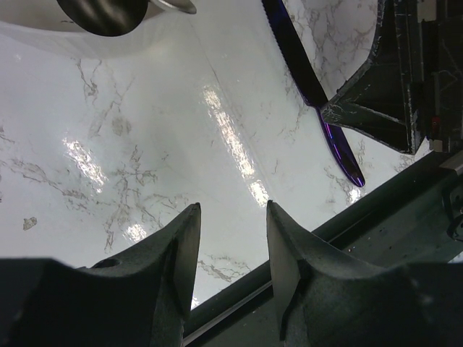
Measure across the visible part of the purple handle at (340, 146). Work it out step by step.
Physical size ≈ 1.8 cm
Edges: (331, 151), (348, 143)
Size in pixels = √((348 - 331)² + (151 - 143)²) = 19 px
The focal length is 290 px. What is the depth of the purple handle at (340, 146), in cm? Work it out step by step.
Depth = focal length × physical size / size in pixels = 290 × 1.8 / 19 = 27.5 cm
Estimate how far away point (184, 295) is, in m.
0.099
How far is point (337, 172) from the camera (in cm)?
27.1
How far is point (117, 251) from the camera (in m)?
0.222
